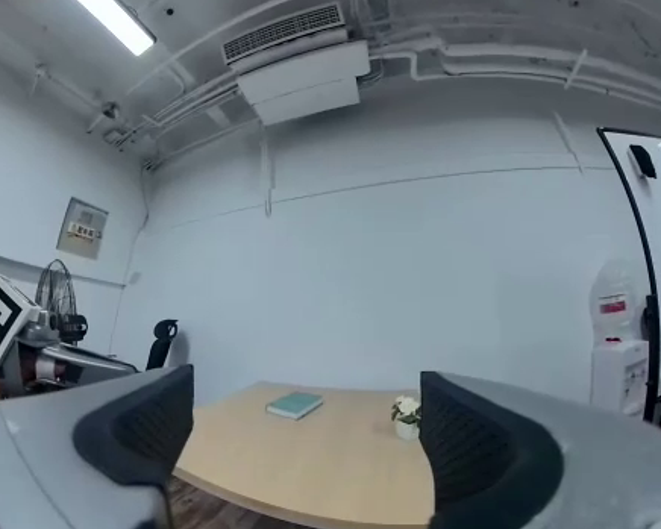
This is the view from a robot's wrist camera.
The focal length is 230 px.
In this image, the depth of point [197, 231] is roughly 1.9 m.
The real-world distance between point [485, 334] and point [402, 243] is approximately 0.7 m.
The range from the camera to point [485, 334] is 1.2 m.
